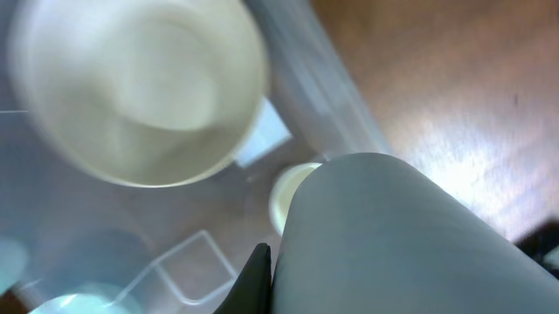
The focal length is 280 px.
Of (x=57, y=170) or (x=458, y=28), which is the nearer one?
(x=57, y=170)

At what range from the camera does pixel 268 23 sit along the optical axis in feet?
1.09

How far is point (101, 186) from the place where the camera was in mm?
322

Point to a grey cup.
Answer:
(394, 235)

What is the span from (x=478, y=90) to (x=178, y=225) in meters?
0.42

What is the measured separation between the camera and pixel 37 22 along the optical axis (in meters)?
0.23

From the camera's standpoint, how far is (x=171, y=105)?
1.012ft

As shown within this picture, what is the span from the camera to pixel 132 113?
30.1cm

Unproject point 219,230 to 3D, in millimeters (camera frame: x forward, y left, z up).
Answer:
(343, 73, -88)

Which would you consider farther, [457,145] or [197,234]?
[457,145]

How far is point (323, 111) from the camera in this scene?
0.35 metres

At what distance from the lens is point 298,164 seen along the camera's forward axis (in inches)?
13.70

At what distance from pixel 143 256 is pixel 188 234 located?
5.8cm

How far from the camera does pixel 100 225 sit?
32.5 centimetres

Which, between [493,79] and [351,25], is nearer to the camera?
[351,25]

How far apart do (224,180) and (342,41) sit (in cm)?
22.1

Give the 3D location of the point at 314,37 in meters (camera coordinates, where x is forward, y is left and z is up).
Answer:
(0.340, -0.042, 0.145)

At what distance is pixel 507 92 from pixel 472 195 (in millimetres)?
149
